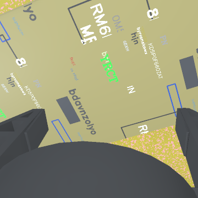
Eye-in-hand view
Operator: Estimate depth: the book at 93,65. Measure in centimeters. Leave out the unit.
Robot: 15.3
Operator: Give me the range from the camera to the spot at 102,58. Measure in centimeters. Leave out the unit.
Robot: 15.0
Operator: distance camera the spot at 27,68
Measure in centimeters. Leave out the unit.
Robot: 16.1
Operator: What distance is the spot at 59,37 from the camera at, in centimeters? Leave out the unit.
Robot: 14.7
Operator: I'd like to know the distance between the spot at 27,68 and the book at 93,65. Measure in centimeters. Leave out the unit.
Robot: 4.6
Operator: in the picture how much farther away the spot at 172,130 is than the spot at 156,108
Measure in centimeters. Leave out the unit.
Robot: 4.3
